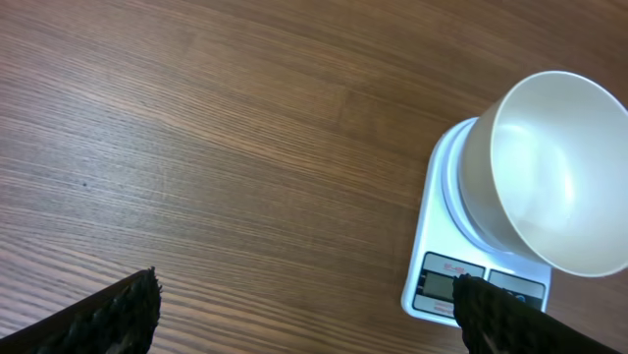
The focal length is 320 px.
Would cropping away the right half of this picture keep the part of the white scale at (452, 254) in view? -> no
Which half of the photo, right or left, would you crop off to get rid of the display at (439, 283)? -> right
